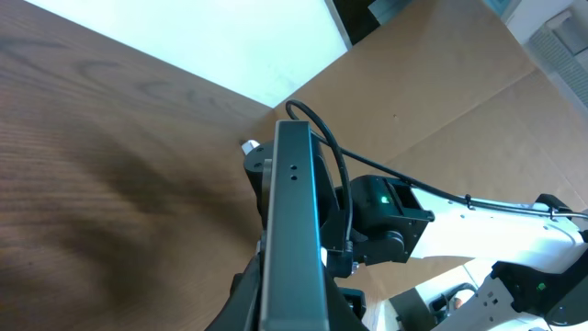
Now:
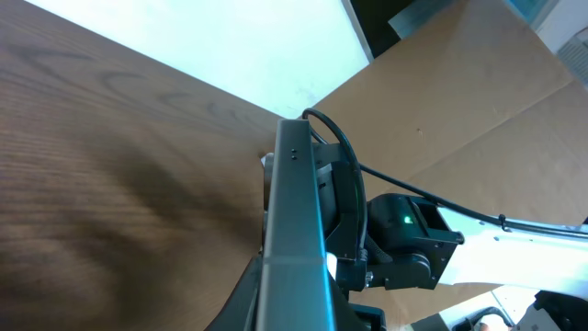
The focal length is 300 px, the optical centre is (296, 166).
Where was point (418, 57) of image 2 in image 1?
[395, 45]
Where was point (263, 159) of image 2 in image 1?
[243, 146]
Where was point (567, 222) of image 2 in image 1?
[527, 200]
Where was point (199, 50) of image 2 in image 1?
[177, 38]
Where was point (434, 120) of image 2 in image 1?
[409, 107]
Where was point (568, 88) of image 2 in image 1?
[531, 77]
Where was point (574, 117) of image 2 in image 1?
[536, 104]
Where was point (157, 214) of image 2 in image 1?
[140, 200]
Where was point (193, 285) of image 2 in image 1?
[177, 266]
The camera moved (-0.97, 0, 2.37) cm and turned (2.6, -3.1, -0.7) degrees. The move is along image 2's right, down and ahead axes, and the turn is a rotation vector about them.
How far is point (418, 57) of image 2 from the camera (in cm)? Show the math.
Match in image 1: (395, 45)
Lens distortion: small
Corrected for the turn = (395, 45) rotated by (-2.6, 3.1, 0.7) degrees = (413, 60)
Parallax in x = 413 - 418 = -5 px, too small to triangulate
Depth by eye: about 97.0 cm
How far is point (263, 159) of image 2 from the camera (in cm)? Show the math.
Match in image 1: (243, 146)
Lens distortion: small
Corrected for the turn = (243, 146) rotated by (-2.6, 3.1, 0.7) degrees = (260, 159)
Parallax in x = 260 - 263 = -3 px, too small to triangulate
Depth by eye: about 73.3 cm
